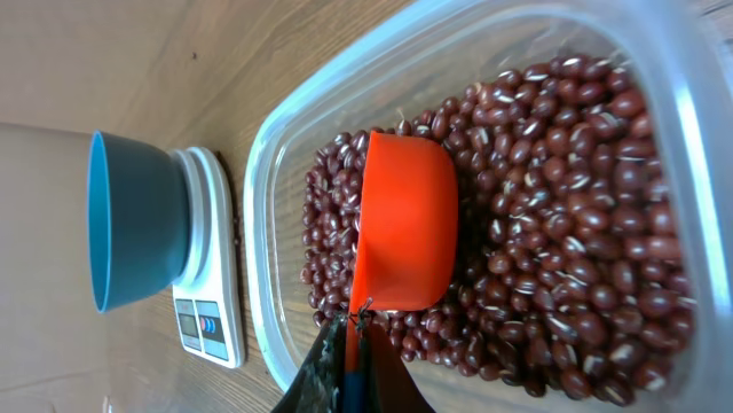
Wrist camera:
how far away is the surface at (309, 387) from the surface at (519, 138)
I need it in centimetres. -> 9
how far away is the surface at (206, 288) from the surface at (308, 67)
I need it in centimetres. -> 23
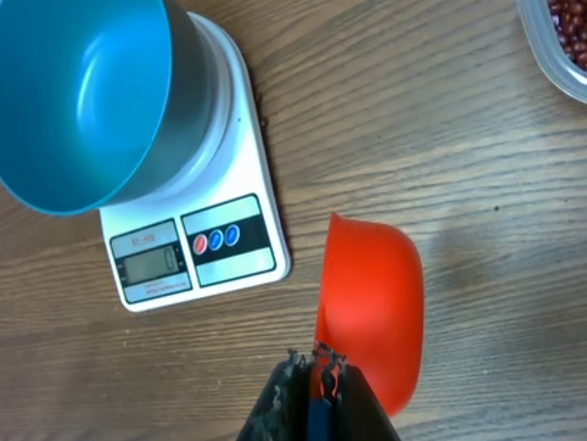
how far away is the surface at (429, 209) from the surface at (66, 13)
I need it in centimetres. -> 28
how far away is the surface at (333, 196) from the surface at (91, 157)
I need it in centimetres. -> 19
